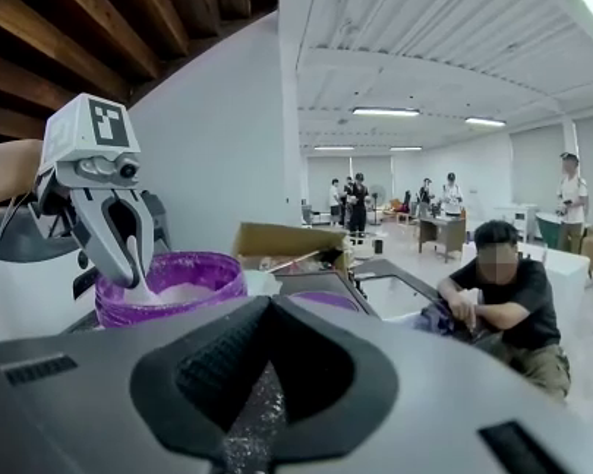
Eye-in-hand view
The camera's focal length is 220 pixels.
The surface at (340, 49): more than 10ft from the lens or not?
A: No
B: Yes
A
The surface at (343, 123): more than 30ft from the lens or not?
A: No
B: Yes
A
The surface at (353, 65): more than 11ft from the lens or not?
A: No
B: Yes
A
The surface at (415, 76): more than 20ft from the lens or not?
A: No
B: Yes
A
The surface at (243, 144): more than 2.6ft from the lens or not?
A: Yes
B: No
A
